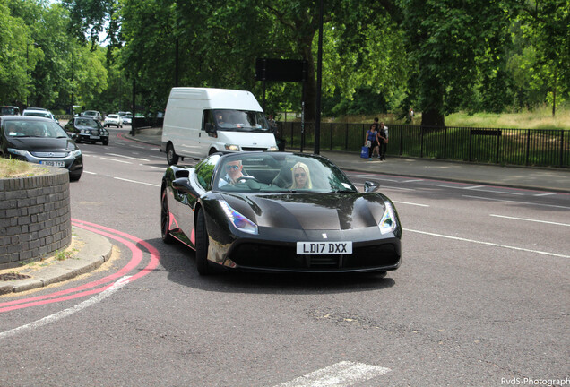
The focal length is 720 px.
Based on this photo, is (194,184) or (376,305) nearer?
(376,305)

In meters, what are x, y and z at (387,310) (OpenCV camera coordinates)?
(0.85, 0.97, 5.97)

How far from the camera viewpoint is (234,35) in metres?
40.4

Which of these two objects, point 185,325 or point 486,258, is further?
point 486,258

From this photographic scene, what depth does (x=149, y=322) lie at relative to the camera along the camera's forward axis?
217 inches

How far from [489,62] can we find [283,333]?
26.5 meters

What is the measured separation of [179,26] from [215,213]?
37434 mm

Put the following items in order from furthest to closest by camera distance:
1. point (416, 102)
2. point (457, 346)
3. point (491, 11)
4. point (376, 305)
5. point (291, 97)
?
1. point (291, 97)
2. point (416, 102)
3. point (491, 11)
4. point (376, 305)
5. point (457, 346)

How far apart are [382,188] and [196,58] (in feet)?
108

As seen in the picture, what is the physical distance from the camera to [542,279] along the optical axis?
731 cm

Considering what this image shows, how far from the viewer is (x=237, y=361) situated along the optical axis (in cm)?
458

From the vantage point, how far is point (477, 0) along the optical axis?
92.5 ft

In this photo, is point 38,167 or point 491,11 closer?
point 38,167

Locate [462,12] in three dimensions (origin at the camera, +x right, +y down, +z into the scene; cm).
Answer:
(684, -698, 2773)

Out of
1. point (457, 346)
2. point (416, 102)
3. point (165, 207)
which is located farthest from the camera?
point (416, 102)

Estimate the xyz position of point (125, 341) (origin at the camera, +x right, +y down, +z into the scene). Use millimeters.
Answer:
(-1112, 1031, 5012)

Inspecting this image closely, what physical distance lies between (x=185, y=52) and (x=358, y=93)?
2978cm

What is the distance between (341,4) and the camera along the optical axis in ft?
116

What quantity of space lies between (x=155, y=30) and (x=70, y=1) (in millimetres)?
14467

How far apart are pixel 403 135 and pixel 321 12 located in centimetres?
890

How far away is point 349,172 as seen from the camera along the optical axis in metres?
26.7

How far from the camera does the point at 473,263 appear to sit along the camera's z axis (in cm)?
819

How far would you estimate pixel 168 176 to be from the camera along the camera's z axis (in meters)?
9.59
